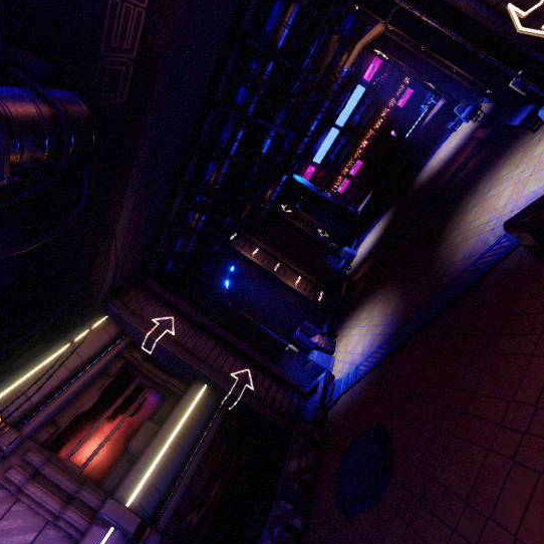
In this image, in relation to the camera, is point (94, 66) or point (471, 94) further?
point (471, 94)

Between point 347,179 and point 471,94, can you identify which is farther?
point 347,179

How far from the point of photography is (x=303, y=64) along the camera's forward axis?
11.0 m

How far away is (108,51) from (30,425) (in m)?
10.2

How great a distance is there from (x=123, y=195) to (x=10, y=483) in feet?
27.0

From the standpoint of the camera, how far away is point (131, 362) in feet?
40.3

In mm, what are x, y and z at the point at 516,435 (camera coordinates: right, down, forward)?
(3724, 2496, 5018)

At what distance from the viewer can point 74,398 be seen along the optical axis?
1058 cm

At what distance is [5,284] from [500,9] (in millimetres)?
16872

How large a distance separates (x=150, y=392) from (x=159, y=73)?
1062 centimetres

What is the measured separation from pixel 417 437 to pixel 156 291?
11.1 meters

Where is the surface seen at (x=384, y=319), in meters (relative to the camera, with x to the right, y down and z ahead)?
(4.27, 1.82, 12.36)

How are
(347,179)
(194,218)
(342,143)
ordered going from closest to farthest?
(194,218), (342,143), (347,179)

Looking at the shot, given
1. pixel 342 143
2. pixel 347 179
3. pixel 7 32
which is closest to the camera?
pixel 7 32

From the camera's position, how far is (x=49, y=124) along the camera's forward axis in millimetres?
7306

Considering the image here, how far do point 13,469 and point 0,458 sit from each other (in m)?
0.45

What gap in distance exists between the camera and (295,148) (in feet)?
66.9

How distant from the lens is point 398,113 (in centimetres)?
4931

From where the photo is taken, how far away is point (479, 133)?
1459cm

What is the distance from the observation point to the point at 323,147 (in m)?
40.8

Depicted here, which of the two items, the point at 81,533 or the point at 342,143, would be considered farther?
the point at 342,143

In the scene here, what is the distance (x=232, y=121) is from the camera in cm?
1132

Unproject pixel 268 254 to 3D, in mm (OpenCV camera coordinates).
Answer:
(-281, -1164, 21427)
